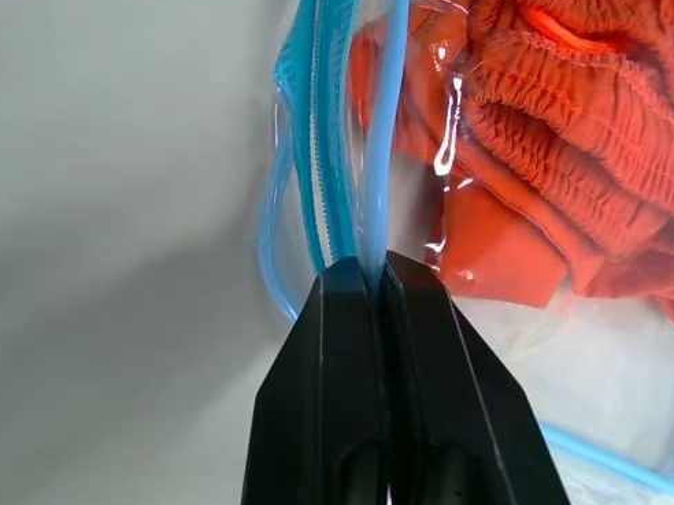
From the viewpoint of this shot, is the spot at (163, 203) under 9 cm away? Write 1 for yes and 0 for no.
0

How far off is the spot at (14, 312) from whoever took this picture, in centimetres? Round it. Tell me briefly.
In camera coordinates, the spot at (14, 312) has a depth of 11 cm.

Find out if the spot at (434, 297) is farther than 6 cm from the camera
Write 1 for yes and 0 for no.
1

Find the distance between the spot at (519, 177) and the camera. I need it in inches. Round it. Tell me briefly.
In camera coordinates, the spot at (519, 177) has a depth of 5 in.

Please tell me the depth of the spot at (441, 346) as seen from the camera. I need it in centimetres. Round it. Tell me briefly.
In camera coordinates, the spot at (441, 346) has a depth of 7 cm.

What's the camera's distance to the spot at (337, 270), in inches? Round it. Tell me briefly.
The spot at (337, 270) is at a depth of 3 in.

